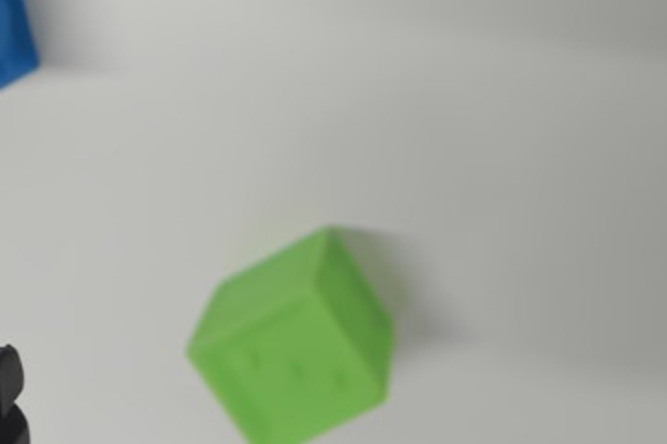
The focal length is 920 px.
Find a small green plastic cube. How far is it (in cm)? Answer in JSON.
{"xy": [293, 338], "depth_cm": 32.8}
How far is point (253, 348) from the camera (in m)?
0.33
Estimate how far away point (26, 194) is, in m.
0.37
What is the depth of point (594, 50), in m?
0.35
